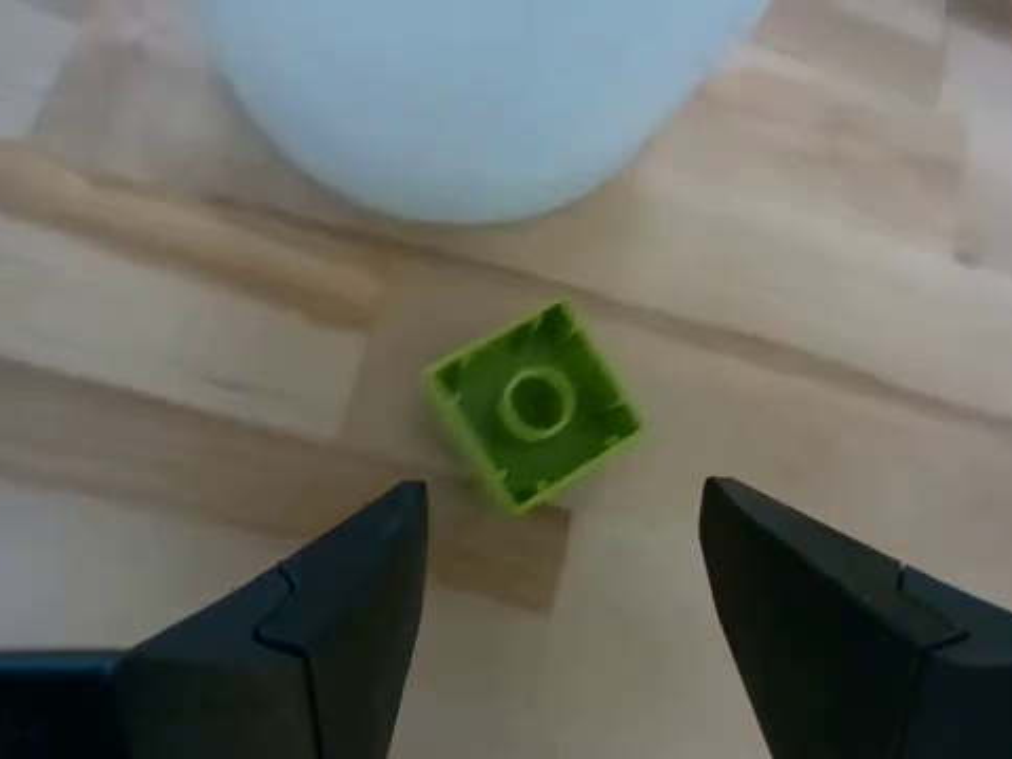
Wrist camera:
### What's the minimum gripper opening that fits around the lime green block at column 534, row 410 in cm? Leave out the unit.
3.3

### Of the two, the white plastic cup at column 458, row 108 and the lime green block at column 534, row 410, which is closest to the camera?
white plastic cup

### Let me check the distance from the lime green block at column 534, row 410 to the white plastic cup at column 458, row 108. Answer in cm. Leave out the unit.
5.8

